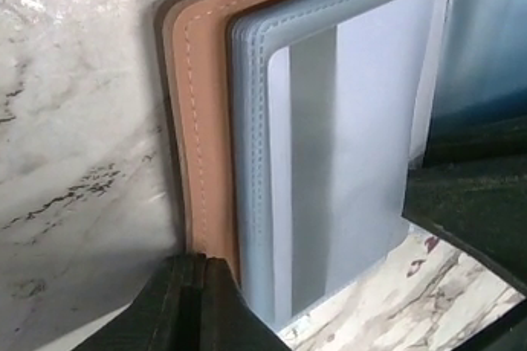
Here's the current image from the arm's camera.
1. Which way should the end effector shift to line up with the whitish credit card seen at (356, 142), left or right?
Right
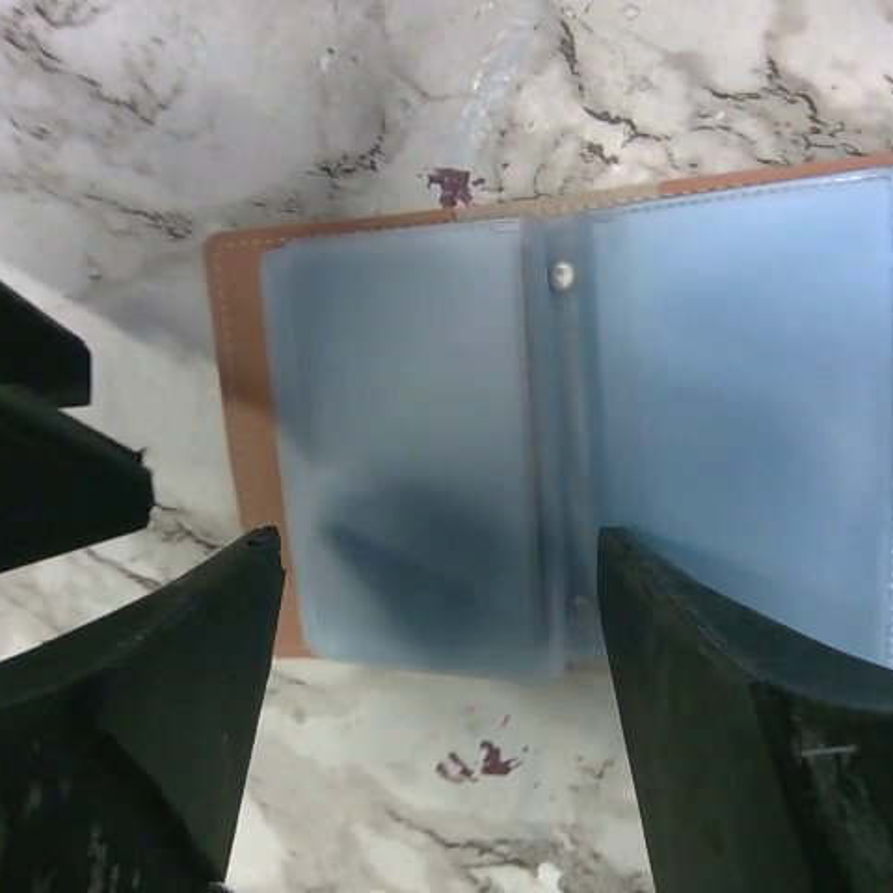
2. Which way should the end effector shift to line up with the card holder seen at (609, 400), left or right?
Right
